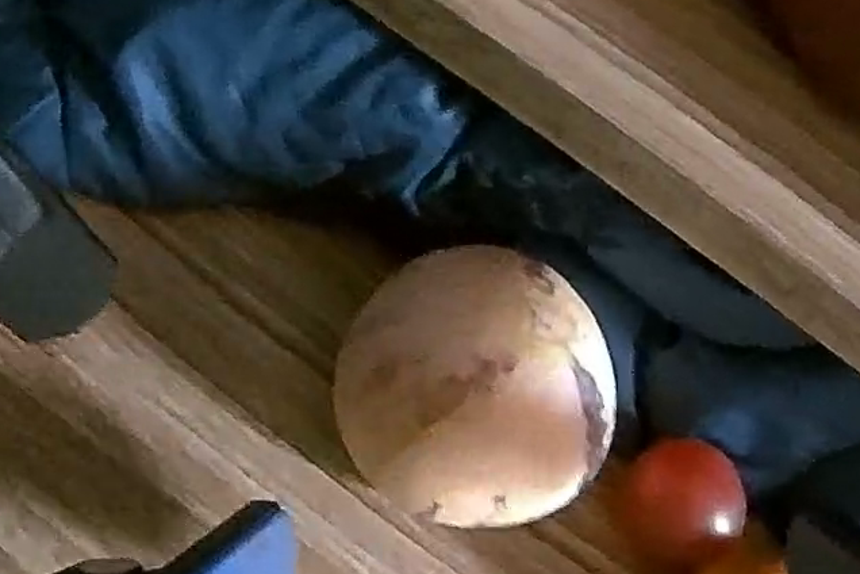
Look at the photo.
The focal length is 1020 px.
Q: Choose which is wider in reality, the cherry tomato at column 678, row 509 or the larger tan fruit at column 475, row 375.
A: the larger tan fruit
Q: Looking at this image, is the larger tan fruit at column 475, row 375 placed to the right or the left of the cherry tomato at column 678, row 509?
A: left
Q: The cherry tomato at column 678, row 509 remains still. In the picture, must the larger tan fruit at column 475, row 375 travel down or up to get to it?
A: down
